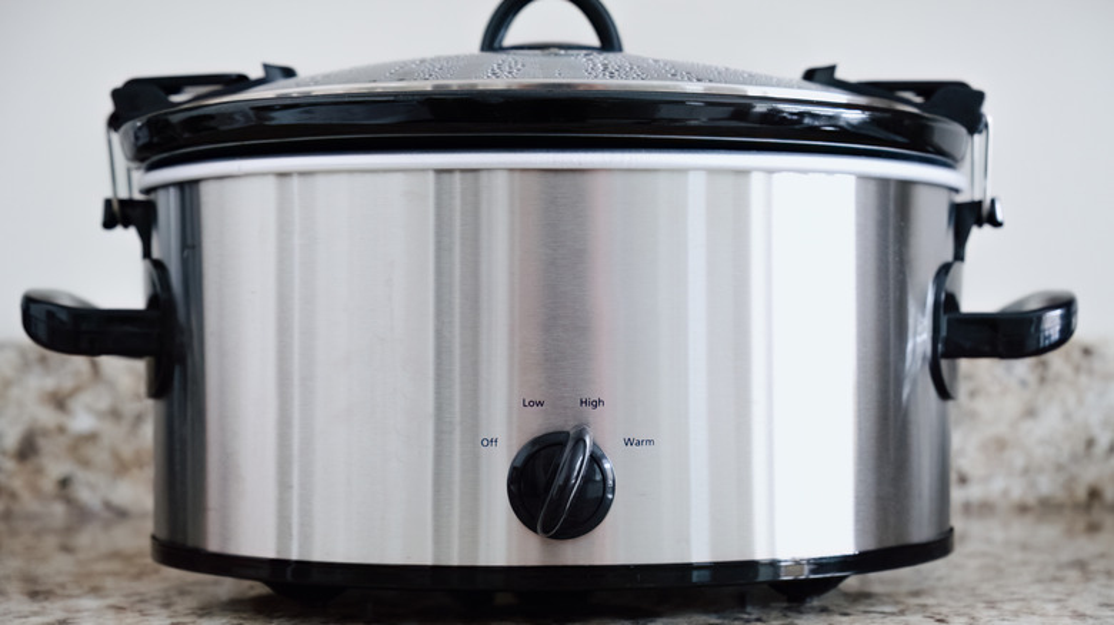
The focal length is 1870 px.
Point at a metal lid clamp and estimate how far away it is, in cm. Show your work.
Position in the image: (951, 110)
Endpoints: (834, 66), (1003, 221)
Apparent size = √((1003 − 834)² + (221 − 66)²) = 229 px
Actual size ≈ 10.6 cm
Depth = focal length × actual size ÷ apparent size = 1870 × 10.6 ÷ 229 = 86.6 cm
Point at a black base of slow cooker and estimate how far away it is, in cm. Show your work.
Position in the image: (546, 575)
Endpoints: (163, 564), (951, 547)
Apparent size = √((951 − 163)² + (564 − 547)²) = 788 px
Actual size ≈ 31.7 cm
Depth = focal length × actual size ÷ apparent size = 1870 × 31.7 ÷ 788 = 75.2 cm
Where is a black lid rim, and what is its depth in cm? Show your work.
Position in the image: (537, 124)
Endpoints: (120, 130), (960, 130)
Apparent size = 960 − 120 = 840 px
Actual size ≈ 33.6 cm
Depth = focal length × actual size ÷ apparent size = 1870 × 33.6 ÷ 840 = 74.8 cm
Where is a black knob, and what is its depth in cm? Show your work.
Position in the image: (561, 484)
Endpoints: (537, 532), (589, 430)
Apparent size = √((589 − 537)² + (532 − 430)²) = 114 px
Actual size ≈ 4.5 cm
Depth = focal length × actual size ÷ apparent size = 1870 × 4.5 ÷ 114 = 73.8 cm
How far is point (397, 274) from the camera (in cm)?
74.7
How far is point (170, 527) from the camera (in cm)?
81.4
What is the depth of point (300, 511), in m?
0.759
